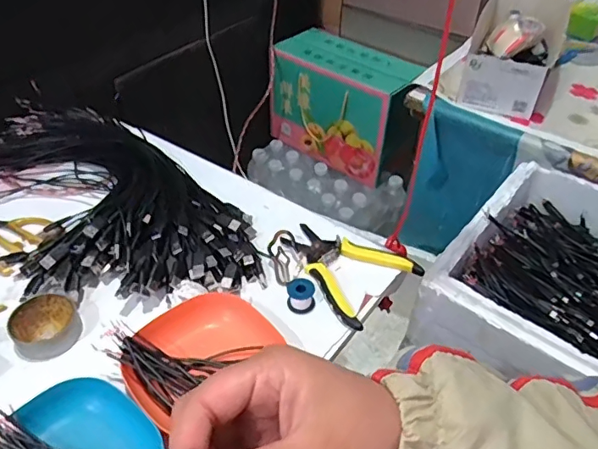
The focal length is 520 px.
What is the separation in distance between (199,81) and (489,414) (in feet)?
2.84

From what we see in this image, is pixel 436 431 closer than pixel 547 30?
Yes

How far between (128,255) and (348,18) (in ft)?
2.72

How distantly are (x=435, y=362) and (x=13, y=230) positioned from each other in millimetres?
558

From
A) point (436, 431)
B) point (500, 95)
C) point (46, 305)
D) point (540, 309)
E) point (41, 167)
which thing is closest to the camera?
point (436, 431)

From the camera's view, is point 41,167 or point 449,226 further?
point 449,226

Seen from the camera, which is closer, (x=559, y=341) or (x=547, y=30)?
(x=559, y=341)

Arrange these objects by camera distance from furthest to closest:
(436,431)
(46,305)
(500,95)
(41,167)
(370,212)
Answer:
(370,212) > (500,95) > (41,167) > (46,305) > (436,431)

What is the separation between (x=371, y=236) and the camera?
3.442 ft

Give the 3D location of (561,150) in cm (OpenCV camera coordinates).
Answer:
(38.6, -10.9, 76.2)

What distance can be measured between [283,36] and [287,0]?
0.266ft

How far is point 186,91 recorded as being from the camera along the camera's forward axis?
0.98 meters

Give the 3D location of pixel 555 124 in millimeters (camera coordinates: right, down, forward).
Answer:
(403, -158, 812)

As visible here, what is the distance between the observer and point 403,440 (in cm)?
24.8

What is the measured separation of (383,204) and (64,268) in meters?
0.76

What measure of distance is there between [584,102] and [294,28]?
640mm

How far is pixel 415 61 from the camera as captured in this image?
1.12 metres

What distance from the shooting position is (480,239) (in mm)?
698

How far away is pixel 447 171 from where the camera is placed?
92.4 centimetres

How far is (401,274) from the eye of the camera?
598 mm

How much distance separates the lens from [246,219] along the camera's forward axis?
2.144ft

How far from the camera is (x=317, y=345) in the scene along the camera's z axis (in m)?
0.53

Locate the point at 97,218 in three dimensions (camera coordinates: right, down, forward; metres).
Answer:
(-0.225, -0.006, 0.578)
